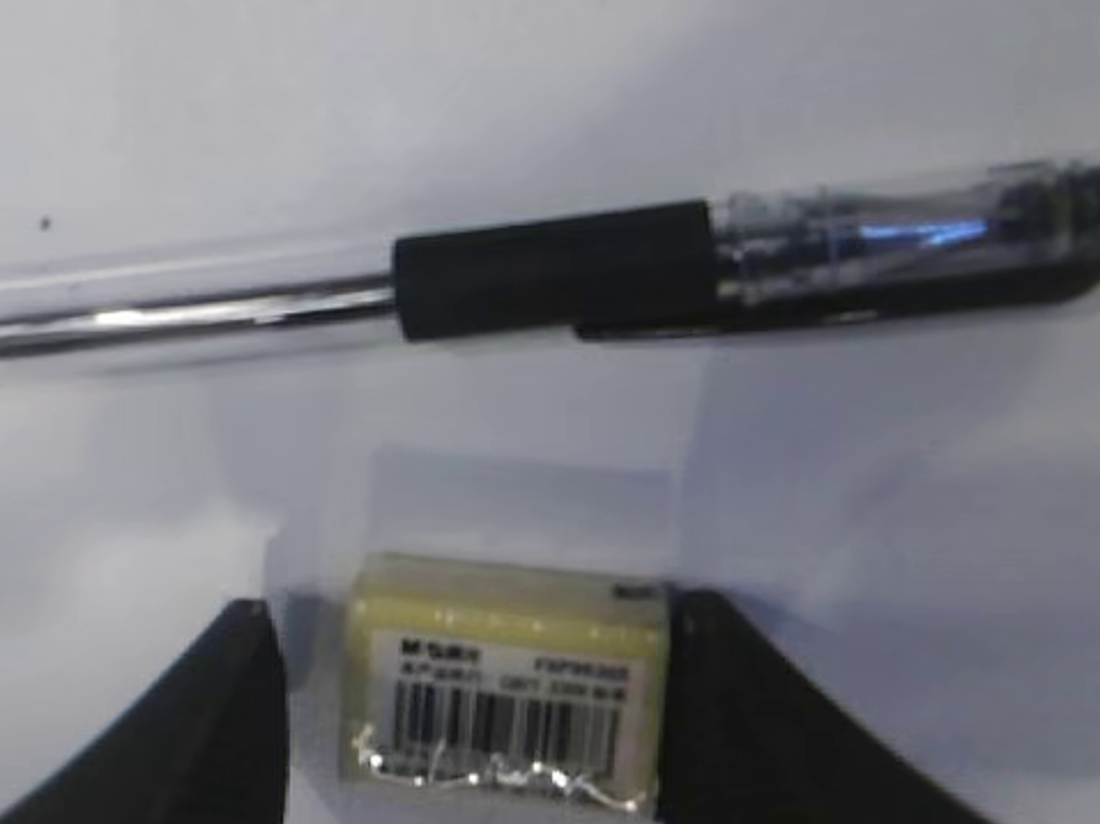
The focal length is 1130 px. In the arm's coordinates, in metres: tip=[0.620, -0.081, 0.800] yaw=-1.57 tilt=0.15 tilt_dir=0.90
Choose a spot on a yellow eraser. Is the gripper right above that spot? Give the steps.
Yellow eraser: at (507, 687)
Spot straight below the gripper: (464, 628)
Offset right in the image ≈ 0.006 m
Offset up in the image ≈ 0.002 m
Image right, in the arm's axes = (cos(yaw), sin(yaw)) = (cos(-1.57), sin(-1.57)) = (0.001, -1.000)
Image up, in the arm's axes = (-sin(yaw), cos(yaw)) = (1.000, 0.001)
Move = offset right * image right + offset up * image up = 0.006 * (0.001, -1.000) + 0.002 * (1.000, 0.001) = (0.002, -0.006) m
Goal = tip + move = (0.620, -0.081) + (0.002, -0.006) = (0.622, -0.087) m
Length of the move = sqrt(0.002^2 + (-0.006)^2) = 0.006 m
Lined up (within 0.02 m)? 0.006 < 0.02, so yes
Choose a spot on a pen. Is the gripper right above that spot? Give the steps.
Pen: at (541, 279)
Spot straight below the gripper: (464, 628)
Offset right in the image ≈ 0.008 m
Offset up in the image ≈ 0.040 m
Image right, in the arm's axes = (cos(yaw), sin(yaw)) = (cos(-1.57), sin(-1.57)) = (0.001, -1.000)
Image up, in the arm's axes = (-sin(yaw), cos(yaw)) = (1.000, 0.001)
Move = offset right * image right + offset up * image up = 0.008 * (0.001, -1.000) + 0.040 * (1.000, 0.001) = (0.040, -0.008) m
Goal = tip + move = (0.620, -0.081) + (0.040, -0.008) = (0.660, -0.089) m
Length of the move = sqrt(0.040^2 + (-0.008)^2) = 0.041 m
Lined up (within 0.02 m)? 0.041 >= 0.02, so no
